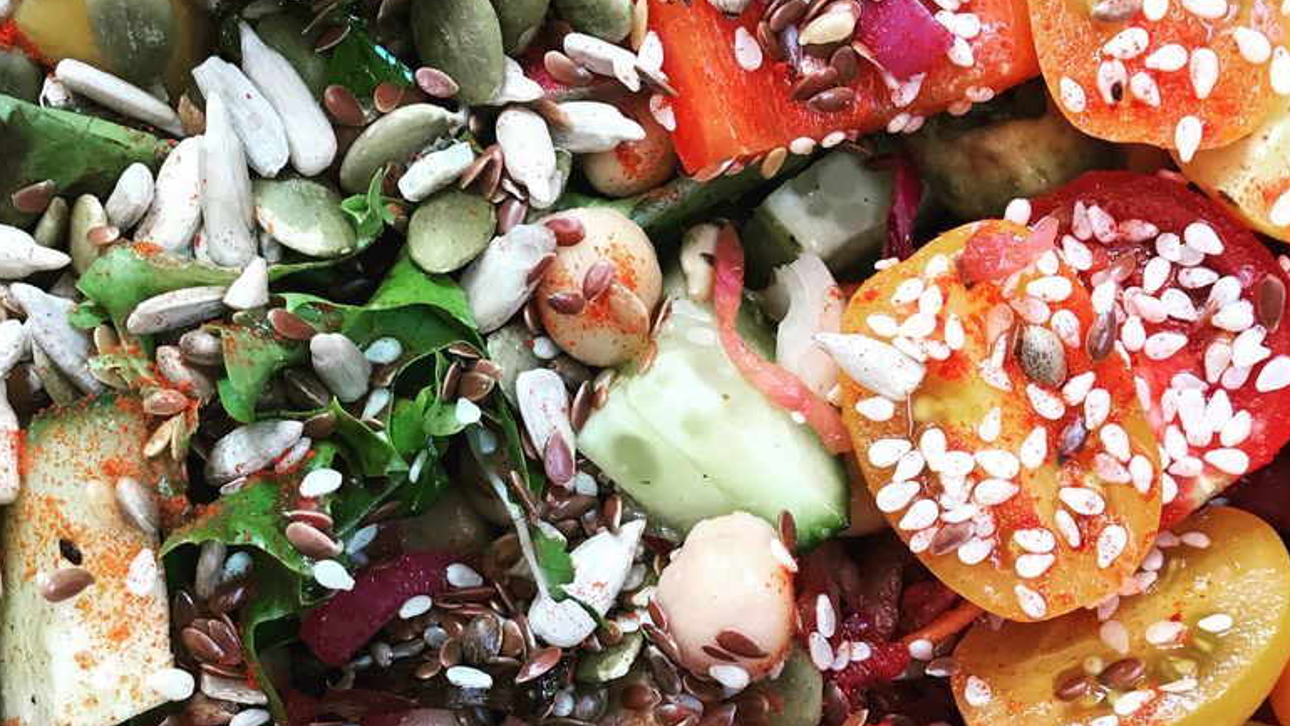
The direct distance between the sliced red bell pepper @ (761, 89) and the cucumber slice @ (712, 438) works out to 2.9 centimetres.
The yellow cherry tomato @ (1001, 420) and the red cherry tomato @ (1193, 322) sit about 1.8 centimetres from each other.
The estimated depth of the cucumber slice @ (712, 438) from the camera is 21.6 centimetres.
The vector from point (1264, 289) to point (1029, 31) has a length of 2.8 centimetres.
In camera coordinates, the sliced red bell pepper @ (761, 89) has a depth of 21.4 centimetres.
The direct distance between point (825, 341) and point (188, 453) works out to 5.3 centimetres.
